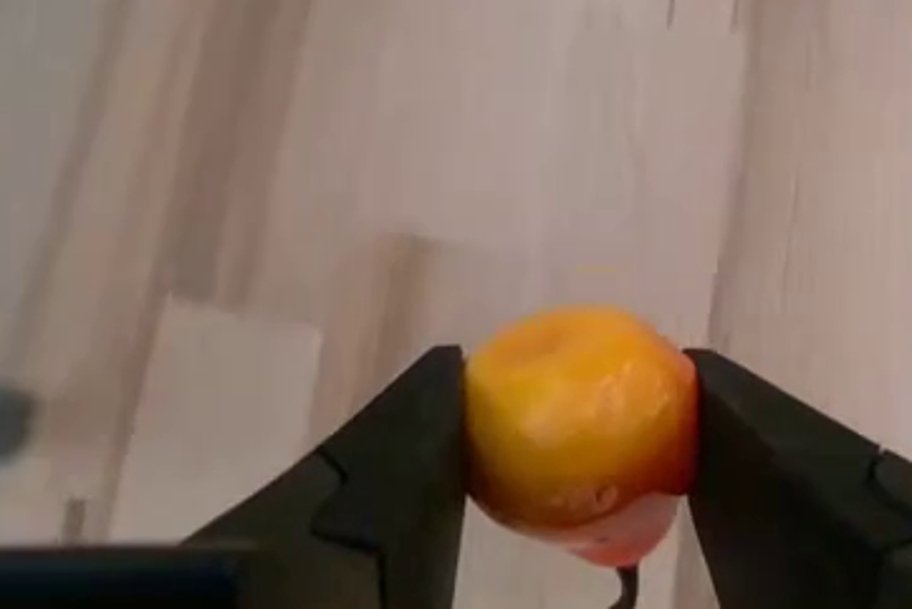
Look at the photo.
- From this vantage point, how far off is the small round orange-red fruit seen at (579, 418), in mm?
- 85 millimeters.
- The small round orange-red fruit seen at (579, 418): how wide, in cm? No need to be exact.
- It's about 3 centimeters across.
